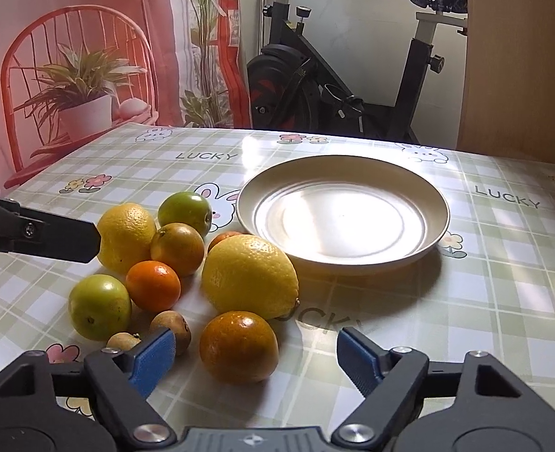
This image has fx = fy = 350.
Which of these two is further from the camera: pixel column 354, row 76, pixel column 492, row 272?
Pixel column 354, row 76
Between pixel column 416, row 305 and pixel column 354, row 76, how far is it (cm)? Round it.
134 centimetres
Which one is farther, camera-wise: pixel column 203, row 191 or pixel column 416, row 305?
Pixel column 203, row 191
Could you estimate how far pixel column 410, row 291 is from the camera (cm)? Round it.
24 centimetres
I'd like the distance from the camera to pixel column 433, row 106. In cm, please. Round it.
120 centimetres
